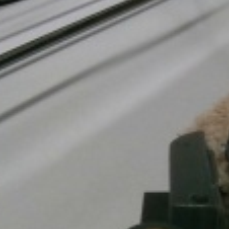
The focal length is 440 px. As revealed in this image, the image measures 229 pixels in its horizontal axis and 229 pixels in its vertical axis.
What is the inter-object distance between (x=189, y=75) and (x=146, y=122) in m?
0.036

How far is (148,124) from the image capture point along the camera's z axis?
18.8 centimetres

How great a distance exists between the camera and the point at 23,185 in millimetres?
167

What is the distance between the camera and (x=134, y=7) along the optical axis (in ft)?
0.768

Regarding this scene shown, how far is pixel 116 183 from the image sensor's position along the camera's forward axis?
0.170 meters

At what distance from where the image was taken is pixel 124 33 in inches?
8.69

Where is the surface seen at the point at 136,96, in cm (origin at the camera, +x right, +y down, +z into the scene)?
(1.1, -0.8, 19.7)

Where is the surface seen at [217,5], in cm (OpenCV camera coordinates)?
(5.7, -6.0, 24.1)

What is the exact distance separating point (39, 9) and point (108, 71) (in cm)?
5.1

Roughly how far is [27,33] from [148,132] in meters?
0.077

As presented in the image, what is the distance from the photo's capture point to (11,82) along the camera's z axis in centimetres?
19.7

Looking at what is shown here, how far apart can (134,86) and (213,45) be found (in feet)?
0.166

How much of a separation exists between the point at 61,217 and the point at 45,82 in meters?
0.065

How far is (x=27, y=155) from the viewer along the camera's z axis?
0.575ft

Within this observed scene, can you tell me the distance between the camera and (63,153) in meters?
0.177

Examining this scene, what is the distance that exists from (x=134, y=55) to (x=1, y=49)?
0.198 feet

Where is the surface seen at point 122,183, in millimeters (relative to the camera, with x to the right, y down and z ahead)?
(4, 27, 170)

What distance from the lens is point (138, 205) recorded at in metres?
0.164
